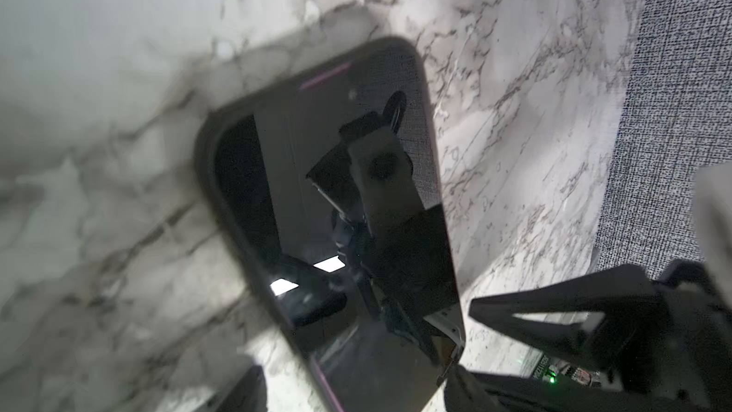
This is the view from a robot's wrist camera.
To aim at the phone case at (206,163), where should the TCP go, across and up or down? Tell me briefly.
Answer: Jog 3.2 cm to the left and 6.4 cm up.
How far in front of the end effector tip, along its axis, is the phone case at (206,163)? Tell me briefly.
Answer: Looks like 0.5 cm.
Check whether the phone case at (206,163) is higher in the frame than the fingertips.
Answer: Yes.
